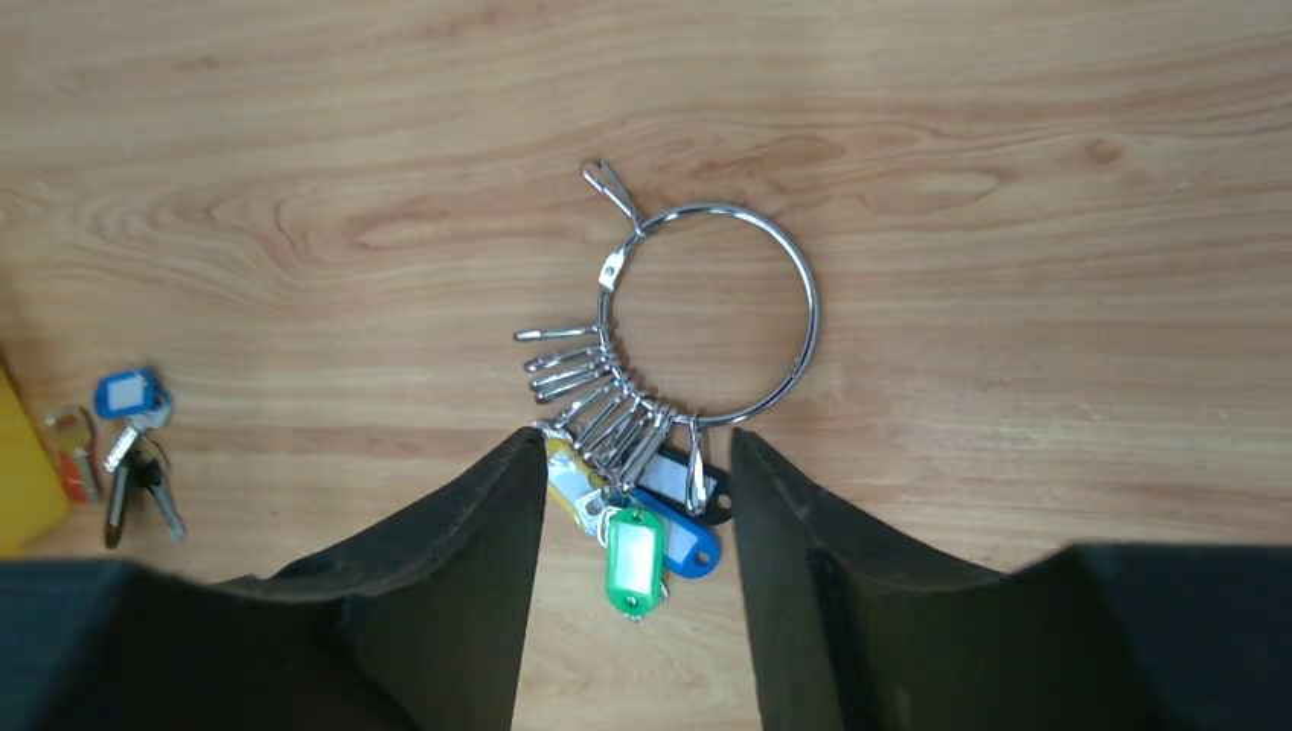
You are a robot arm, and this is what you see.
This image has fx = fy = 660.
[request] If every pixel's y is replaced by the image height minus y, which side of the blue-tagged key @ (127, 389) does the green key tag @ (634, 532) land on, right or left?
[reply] Right
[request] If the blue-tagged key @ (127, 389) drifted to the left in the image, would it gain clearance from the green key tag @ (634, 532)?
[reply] Yes
